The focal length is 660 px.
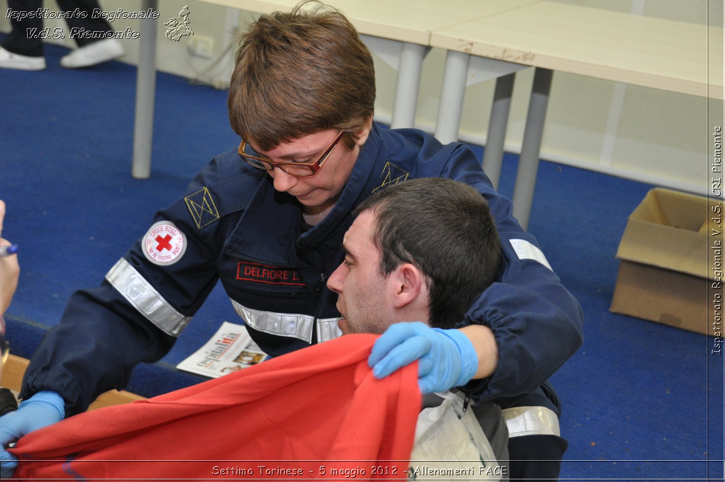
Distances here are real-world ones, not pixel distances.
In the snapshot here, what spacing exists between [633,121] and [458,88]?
2.47 metres

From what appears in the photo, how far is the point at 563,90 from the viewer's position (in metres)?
4.05

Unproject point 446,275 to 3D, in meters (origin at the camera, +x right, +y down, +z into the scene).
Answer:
(0.13, 0.05, 1.04)

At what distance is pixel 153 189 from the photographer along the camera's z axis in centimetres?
319

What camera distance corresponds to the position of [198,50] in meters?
4.84

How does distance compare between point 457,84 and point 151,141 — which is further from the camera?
point 151,141

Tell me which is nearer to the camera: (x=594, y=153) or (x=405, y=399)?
(x=405, y=399)

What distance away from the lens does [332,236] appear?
4.58ft

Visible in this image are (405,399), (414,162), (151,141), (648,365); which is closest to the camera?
(405,399)

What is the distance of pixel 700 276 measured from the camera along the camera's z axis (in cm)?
232

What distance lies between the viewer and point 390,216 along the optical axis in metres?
1.08

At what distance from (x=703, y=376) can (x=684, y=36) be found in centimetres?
119

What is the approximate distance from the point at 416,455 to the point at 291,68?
2.28 feet

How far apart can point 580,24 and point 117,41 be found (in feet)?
12.0

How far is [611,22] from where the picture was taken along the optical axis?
2.45m

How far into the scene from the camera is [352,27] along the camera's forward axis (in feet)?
4.22

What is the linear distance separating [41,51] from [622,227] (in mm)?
3936

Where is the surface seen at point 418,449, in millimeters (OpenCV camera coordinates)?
(76, 286, 910)

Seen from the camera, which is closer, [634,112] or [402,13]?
[402,13]

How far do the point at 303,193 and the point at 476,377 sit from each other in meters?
0.56

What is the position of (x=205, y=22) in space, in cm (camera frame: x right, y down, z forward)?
(-114, -158, 480)

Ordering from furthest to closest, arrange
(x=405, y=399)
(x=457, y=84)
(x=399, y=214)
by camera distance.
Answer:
(x=457, y=84), (x=399, y=214), (x=405, y=399)

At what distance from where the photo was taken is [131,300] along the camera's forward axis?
133cm
